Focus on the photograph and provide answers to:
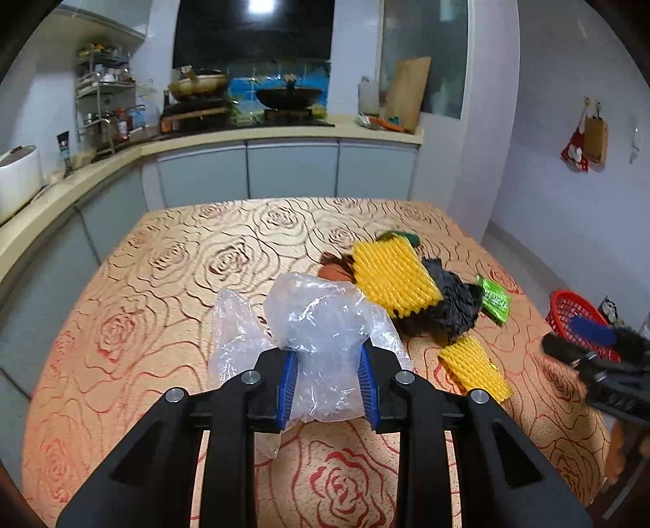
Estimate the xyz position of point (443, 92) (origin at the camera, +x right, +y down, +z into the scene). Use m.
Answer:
(0.492, -0.734, 0.754)

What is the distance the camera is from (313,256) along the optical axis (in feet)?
1.090

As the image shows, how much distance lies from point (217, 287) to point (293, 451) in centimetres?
19.9

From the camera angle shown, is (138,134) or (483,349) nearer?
(483,349)

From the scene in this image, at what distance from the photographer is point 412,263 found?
20.2cm

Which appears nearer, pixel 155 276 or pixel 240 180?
pixel 155 276

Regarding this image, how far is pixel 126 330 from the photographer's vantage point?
204 millimetres

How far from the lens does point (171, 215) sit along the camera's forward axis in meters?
0.423

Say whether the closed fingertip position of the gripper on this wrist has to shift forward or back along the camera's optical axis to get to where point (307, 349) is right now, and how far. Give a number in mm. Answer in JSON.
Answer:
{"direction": "back", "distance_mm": 26}

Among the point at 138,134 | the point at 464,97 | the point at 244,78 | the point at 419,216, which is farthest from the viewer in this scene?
the point at 244,78

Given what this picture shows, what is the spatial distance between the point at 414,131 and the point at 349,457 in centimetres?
120.2

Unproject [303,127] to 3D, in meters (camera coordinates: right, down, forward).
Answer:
(-0.081, -0.543, 0.842)

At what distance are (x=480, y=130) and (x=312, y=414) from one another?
1.046 m

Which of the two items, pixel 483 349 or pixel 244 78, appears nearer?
pixel 483 349

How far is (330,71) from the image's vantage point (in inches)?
44.26

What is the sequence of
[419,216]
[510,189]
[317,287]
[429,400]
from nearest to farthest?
[429,400] < [317,287] < [419,216] < [510,189]

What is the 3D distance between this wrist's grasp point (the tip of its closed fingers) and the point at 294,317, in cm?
3.0

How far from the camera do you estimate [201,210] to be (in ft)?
1.436

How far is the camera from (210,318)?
23.5cm

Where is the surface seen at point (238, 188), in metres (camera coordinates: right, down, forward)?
(-0.338, -0.322, 0.910)

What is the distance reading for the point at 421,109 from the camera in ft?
2.997

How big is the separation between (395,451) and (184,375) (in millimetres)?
183

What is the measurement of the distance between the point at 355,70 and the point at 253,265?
1485 mm

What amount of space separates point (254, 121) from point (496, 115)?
1.066m

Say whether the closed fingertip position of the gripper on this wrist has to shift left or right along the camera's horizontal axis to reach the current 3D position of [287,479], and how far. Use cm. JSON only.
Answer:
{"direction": "left", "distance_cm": 2.5}

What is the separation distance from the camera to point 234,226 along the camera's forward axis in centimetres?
39.2

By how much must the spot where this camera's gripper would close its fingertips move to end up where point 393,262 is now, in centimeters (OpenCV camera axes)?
(5.8, -4.1, 7.7)
